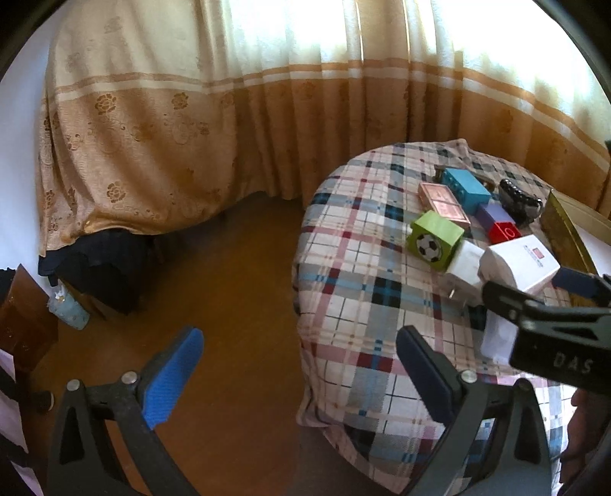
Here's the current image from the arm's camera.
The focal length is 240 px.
Give a pixel on the green block, and its distance along the optical axis in cm.
(435, 240), 16.2 centimeters
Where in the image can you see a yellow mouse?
yellow mouse not visible
Where in the image can you see the white plug adapter?
(463, 267)
